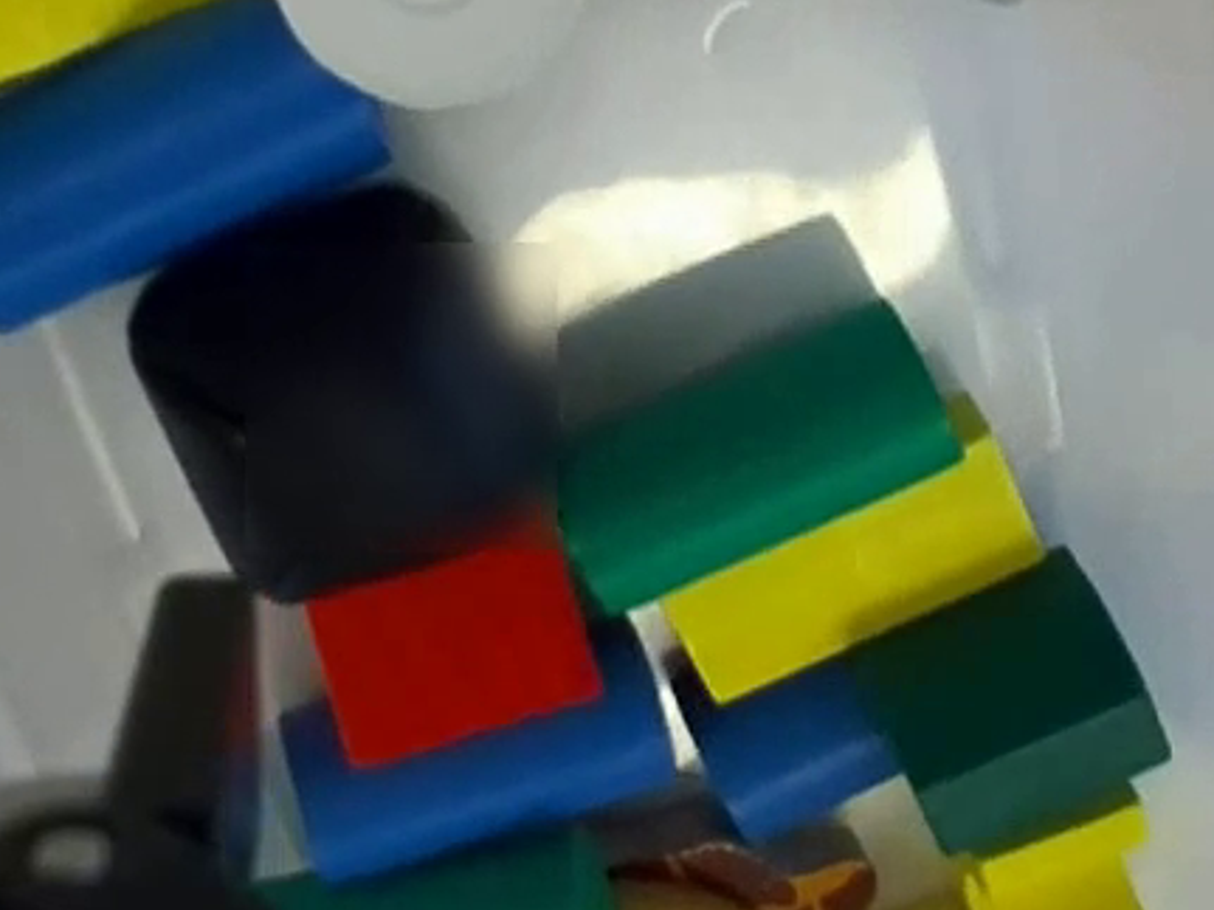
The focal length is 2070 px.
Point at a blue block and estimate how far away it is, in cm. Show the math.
Pixel: (173, 128)
Endpoints: (97, 50), (185, 248)
Size in the image = sqrt((185 - 97)^2 + (248 - 50)^2) = 217 px
Physical size ≈ 2.8 cm
Distance from the camera = focal length * physical size / size in the image = 2070 * 2.8 / 217 = 26.7 cm
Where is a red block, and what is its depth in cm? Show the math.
Pixel: (449, 643)
Endpoints: (327, 687), (580, 608)
Size in the image = sqrt((580 - 327)^2 + (687 - 608)^2) = 265 px
Physical size ≈ 4.1 cm
Distance from the camera = focal length * physical size / size in the image = 2070 * 4.1 / 265 = 32.0 cm
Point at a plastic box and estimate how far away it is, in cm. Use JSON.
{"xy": [1212, 184], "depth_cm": 27.0}
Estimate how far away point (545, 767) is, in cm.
33.0
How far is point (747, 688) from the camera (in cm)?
34.5
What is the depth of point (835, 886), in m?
0.37
